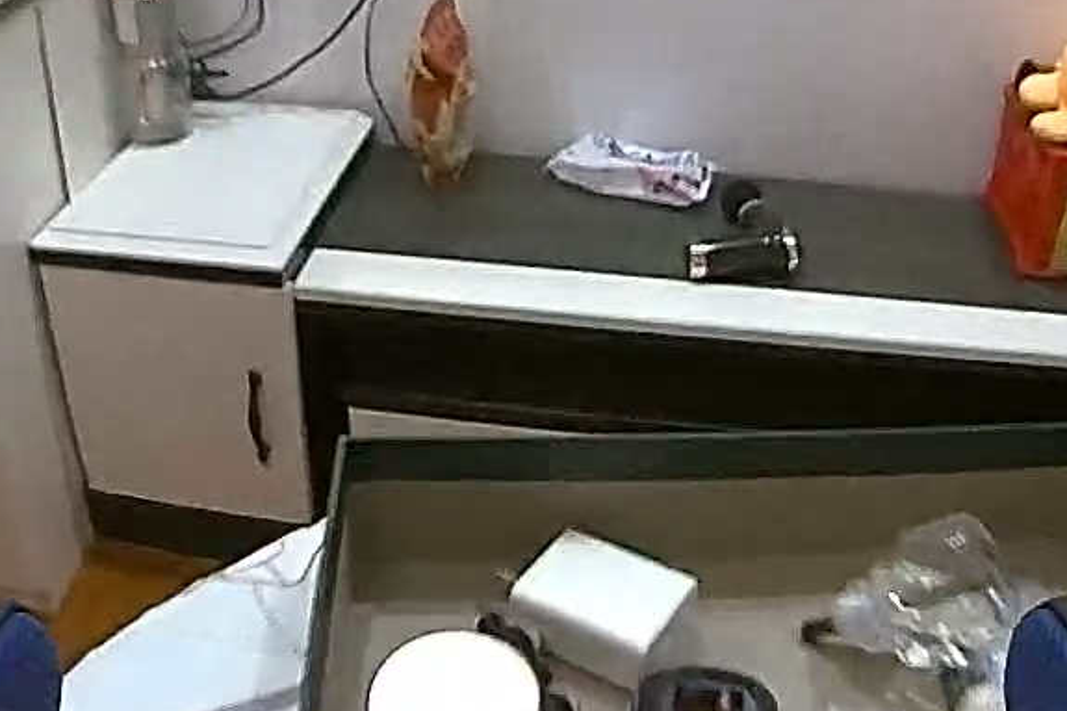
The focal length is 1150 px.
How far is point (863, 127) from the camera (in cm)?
140.3
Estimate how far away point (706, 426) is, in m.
1.186
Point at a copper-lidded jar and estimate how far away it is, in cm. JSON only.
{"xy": [449, 708], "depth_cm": 27.9}
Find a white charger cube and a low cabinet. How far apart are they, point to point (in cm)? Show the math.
White charger cube: pixel (602, 596), depth ≈ 35.5 cm
Low cabinet: pixel (811, 318), depth ≈ 114.4 cm
Gap in the image plane ≈ 27.7 cm
Depth gap = 114.4 - 35.5 = 78.9 cm
Total distance = √(gap in the image plane² + depth gap²) = √(27.7² + 78.9²) = 83.6 cm
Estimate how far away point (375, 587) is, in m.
0.378
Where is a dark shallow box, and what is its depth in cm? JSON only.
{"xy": [366, 541], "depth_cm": 37.7}
